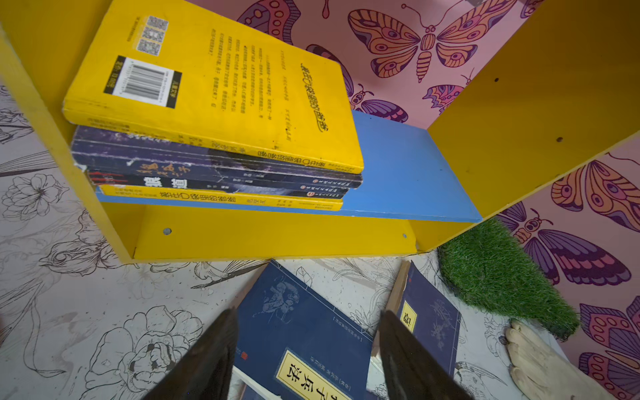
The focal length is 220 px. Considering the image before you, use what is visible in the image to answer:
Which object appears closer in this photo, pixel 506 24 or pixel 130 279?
pixel 130 279

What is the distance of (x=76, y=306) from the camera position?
238 millimetres

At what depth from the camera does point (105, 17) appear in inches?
6.25

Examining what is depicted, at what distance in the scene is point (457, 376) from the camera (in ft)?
1.160

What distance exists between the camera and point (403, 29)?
48.9 centimetres

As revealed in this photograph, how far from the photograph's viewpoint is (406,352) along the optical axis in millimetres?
76

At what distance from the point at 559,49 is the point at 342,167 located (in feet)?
1.141

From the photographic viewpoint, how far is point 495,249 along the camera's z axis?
487mm

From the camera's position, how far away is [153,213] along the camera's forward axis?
0.307m

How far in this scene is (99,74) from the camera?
0.455 feet

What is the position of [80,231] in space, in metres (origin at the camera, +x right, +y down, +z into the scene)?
(-0.282, 0.042, 0.276)

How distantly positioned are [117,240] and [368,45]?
557mm

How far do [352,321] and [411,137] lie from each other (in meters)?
0.320

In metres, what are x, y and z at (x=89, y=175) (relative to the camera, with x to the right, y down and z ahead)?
(-0.149, -0.013, 0.152)

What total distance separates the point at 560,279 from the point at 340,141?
26.83 inches

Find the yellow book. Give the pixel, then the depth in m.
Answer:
(215, 87), 0.173 m

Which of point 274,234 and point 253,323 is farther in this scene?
point 274,234

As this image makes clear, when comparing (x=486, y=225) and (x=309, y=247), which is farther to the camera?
(x=486, y=225)
